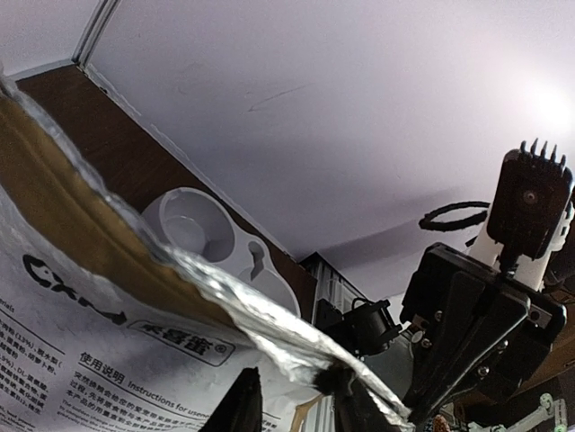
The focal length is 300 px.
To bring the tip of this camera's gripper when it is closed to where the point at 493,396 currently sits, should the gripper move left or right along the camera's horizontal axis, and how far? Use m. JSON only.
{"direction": "right", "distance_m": 0.123}

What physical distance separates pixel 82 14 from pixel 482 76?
76.0cm

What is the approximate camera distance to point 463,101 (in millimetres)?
468

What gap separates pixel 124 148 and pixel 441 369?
0.528 meters

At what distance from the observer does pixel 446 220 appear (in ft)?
2.020

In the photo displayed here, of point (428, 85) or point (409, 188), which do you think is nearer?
point (428, 85)

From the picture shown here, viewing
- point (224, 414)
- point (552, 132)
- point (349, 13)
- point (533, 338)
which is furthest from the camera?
point (552, 132)

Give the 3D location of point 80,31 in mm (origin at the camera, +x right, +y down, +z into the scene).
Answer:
(-430, -388, 412)

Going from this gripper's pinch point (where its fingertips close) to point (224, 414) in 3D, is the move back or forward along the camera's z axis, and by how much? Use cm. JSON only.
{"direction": "back", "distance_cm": 2.9}

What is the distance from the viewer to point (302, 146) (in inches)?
22.23

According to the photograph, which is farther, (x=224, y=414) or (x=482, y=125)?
(x=482, y=125)

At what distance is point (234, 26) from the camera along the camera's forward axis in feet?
1.465

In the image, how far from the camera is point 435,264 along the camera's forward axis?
0.541 ft

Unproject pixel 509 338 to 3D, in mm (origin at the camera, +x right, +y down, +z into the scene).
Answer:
(105, 55, 115)

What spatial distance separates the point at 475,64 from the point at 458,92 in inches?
2.53

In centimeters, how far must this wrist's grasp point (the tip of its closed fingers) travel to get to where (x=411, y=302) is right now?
12.1

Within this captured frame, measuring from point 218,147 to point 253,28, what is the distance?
0.244 meters

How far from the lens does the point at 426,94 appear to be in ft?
1.556

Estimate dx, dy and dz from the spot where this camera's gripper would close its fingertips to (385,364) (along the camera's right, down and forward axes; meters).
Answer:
(0.218, 0.281, 0.563)

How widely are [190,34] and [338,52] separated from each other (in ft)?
0.895

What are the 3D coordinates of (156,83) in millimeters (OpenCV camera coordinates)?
(-276, -283, 517)

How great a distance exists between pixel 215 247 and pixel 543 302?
17.12 inches

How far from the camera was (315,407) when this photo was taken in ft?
1.452

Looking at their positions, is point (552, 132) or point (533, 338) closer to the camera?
point (533, 338)

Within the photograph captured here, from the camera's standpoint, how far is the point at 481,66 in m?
0.422

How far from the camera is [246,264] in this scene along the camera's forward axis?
0.451 metres

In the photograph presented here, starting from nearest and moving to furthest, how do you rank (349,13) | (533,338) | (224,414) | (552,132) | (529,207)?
(224,414)
(529,207)
(533,338)
(349,13)
(552,132)
